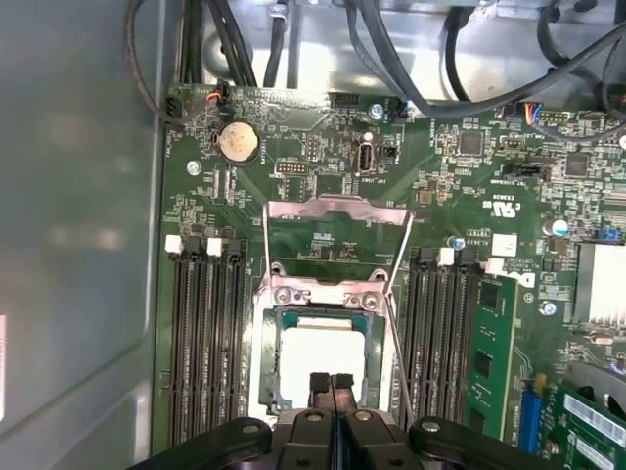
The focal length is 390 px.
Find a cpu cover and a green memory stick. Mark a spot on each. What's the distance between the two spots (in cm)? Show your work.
Cpu cover: pixel (336, 207), depth ≈ 20.1 cm
Green memory stick: pixel (486, 352), depth ≈ 19.0 cm
Offset across the image ≈ 10.3 cm
Depth offset = 20.1 − 19.0 = 1.1 cm
Total distance = √(offset across the image² + depth offset²) = √(10.3² + 1.1²) = 10.4 cm
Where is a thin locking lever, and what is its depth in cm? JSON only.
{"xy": [397, 348], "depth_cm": 20.6}
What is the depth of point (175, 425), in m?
0.209
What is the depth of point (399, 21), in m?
0.216
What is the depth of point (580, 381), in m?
0.179
